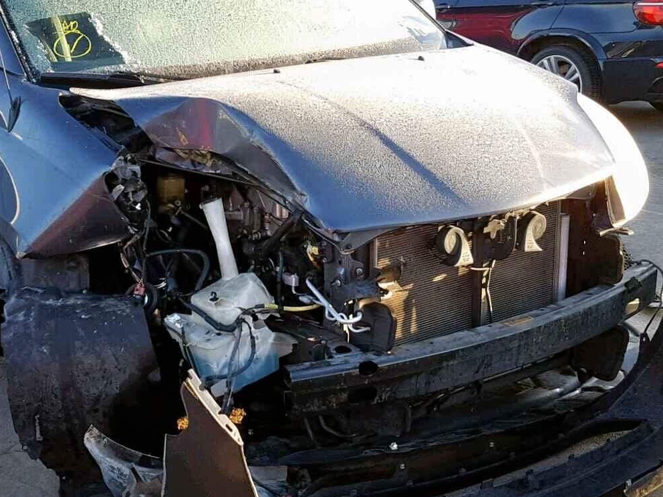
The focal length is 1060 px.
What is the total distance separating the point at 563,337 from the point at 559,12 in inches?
254

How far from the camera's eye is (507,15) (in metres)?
9.57

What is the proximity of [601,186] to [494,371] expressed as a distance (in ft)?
2.45

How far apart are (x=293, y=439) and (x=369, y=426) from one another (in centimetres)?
23

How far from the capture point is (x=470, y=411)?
3.42 metres

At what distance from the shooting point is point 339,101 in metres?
3.29

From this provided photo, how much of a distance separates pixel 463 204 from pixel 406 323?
1.43 ft

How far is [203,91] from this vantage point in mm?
3256

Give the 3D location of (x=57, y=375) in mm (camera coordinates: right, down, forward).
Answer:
(-761, 353, 2928)

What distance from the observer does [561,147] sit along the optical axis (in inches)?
130

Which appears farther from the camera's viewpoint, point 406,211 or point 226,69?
point 226,69

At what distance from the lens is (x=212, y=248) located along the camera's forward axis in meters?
3.36

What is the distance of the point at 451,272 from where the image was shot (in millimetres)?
3220

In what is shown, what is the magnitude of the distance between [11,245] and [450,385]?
1.46m

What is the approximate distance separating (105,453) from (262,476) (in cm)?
45

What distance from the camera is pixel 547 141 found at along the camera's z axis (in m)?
3.29

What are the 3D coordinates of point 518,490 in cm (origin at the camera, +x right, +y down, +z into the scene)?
(53, 69, 306)

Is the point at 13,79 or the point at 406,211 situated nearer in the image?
the point at 406,211

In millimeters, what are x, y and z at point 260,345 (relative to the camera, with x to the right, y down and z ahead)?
(-199, 274, 2989)

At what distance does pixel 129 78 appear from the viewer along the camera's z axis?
3.56m
